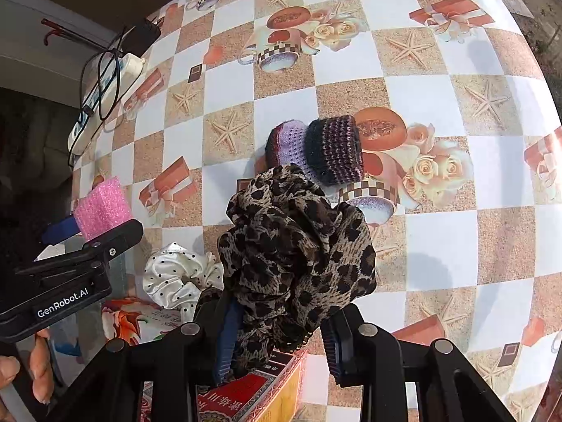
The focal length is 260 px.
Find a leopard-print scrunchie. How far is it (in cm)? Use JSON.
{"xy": [298, 247], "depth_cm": 8.4}
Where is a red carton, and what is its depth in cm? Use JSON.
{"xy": [252, 413], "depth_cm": 12.1}
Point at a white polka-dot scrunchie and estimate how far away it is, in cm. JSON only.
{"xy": [179, 274], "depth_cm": 20.9}
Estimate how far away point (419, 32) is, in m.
0.178
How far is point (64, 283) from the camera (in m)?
0.092
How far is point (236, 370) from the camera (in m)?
0.086
